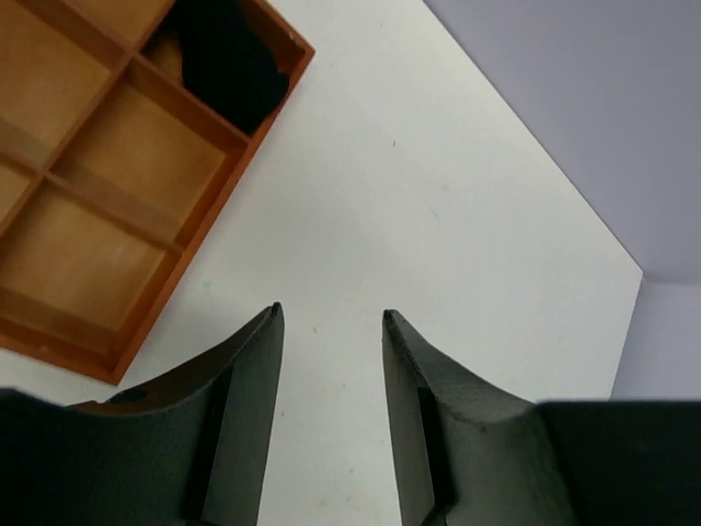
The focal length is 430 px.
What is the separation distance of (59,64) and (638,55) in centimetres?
46.6

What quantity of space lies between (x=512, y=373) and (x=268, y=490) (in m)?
0.344

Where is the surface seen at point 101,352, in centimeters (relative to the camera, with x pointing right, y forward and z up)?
(-16.4, 28.2, -5.7)

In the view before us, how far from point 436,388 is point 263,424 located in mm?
58

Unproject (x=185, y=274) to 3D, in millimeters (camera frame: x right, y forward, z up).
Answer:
(-120, 314, -6)

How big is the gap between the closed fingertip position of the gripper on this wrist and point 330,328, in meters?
0.243

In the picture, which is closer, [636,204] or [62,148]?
[62,148]

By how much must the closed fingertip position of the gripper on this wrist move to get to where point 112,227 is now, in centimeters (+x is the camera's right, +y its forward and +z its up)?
(-15.0, 13.2, 4.3)

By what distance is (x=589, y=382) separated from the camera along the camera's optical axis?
0.683 meters

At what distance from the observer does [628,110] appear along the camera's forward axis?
17.78 inches

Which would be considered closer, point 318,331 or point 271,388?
point 271,388

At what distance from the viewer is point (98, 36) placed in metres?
0.244

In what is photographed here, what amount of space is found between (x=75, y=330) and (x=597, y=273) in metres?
0.700

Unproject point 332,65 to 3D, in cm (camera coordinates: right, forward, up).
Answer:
(-1.4, 37.3, 17.5)

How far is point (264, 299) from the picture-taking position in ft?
1.150

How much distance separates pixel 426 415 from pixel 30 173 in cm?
27.3

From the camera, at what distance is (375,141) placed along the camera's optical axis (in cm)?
40.5

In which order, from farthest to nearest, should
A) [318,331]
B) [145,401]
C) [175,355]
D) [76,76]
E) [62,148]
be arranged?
[318,331]
[175,355]
[76,76]
[62,148]
[145,401]

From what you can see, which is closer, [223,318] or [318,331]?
[223,318]

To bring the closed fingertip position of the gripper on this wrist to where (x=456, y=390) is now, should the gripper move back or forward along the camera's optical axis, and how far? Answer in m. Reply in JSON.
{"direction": "back", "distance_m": 0.070}

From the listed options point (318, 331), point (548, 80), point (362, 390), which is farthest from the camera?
point (548, 80)

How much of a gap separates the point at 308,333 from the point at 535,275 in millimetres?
351

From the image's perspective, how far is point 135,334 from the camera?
0.851 feet

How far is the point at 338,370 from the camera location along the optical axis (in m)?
0.398

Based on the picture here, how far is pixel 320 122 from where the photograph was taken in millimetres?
370

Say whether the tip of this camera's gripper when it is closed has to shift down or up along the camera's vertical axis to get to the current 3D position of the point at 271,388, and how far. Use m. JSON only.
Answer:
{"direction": "down", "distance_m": 0.019}

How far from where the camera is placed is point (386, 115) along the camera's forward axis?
1.349ft
